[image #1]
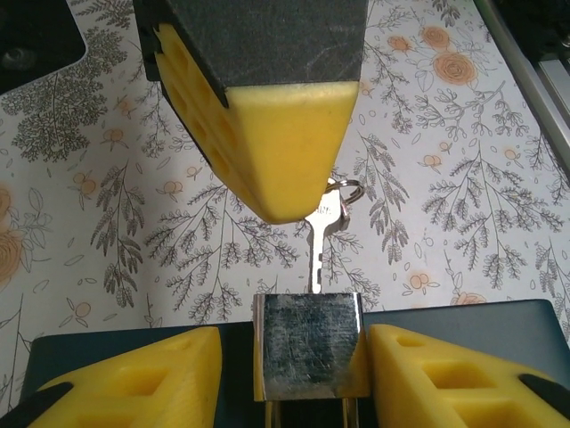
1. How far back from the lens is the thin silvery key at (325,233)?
10.7 centimetres
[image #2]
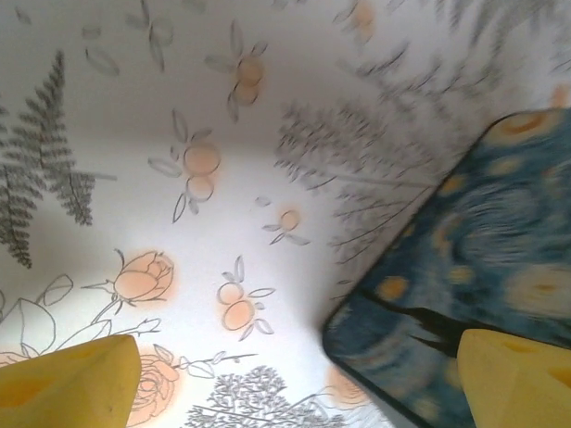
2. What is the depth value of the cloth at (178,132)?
12.2 centimetres
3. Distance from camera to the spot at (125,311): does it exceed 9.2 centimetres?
Yes
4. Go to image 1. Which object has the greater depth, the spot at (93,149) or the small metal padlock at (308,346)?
The spot at (93,149)
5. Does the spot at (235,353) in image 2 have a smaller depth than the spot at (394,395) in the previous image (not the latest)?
No
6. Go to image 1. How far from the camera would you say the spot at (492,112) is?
29.7 centimetres
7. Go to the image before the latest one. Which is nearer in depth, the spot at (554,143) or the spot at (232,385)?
The spot at (232,385)
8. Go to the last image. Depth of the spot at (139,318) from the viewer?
12.2 centimetres
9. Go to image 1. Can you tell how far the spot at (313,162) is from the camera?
9.1 centimetres
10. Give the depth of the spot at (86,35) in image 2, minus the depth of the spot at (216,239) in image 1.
-13.8 centimetres
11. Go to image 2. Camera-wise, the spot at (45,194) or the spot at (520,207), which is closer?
The spot at (45,194)
